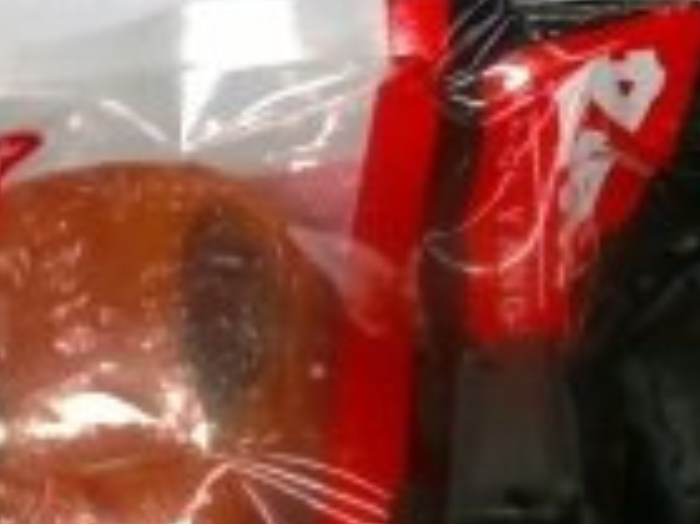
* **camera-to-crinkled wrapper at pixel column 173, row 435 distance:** 101 mm
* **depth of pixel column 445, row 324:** 107 mm
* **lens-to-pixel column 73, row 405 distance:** 107 mm
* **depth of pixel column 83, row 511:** 102 mm
